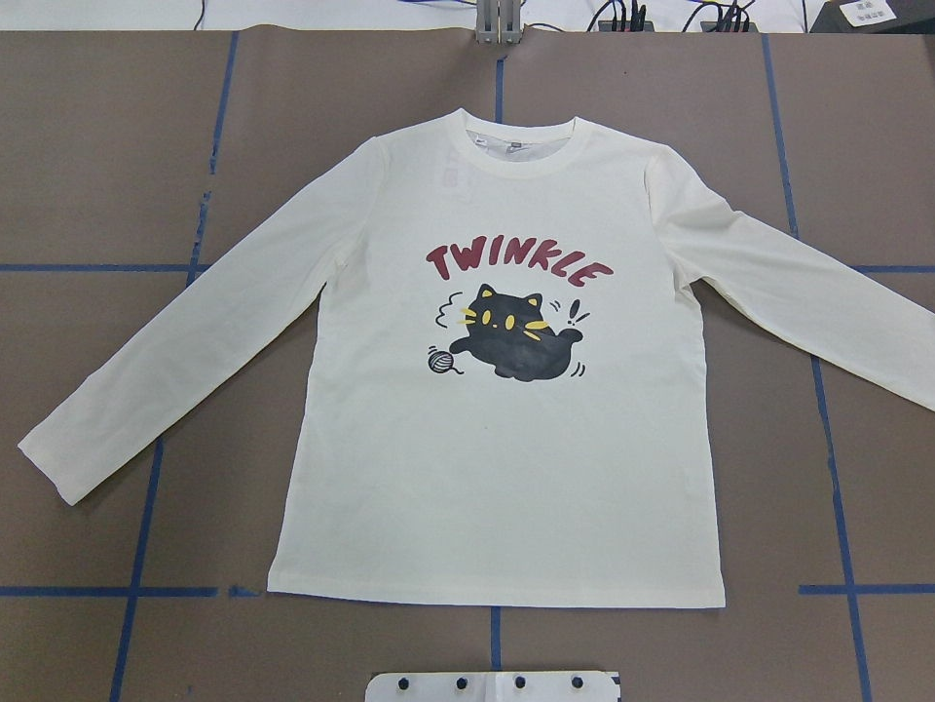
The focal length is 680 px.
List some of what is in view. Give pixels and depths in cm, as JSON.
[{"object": "aluminium frame post", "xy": [498, 21], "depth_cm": 98.9}]
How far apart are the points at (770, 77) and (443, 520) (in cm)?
79.8
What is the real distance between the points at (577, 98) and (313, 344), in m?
0.520
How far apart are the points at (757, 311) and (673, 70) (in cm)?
40.5
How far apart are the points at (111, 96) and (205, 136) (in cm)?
16.0
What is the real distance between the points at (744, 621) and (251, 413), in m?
0.617
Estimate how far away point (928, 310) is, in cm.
88.4
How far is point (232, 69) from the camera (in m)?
1.011
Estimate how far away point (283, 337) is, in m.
0.860
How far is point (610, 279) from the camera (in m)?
0.895
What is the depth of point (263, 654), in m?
0.732
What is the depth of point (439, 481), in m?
0.798
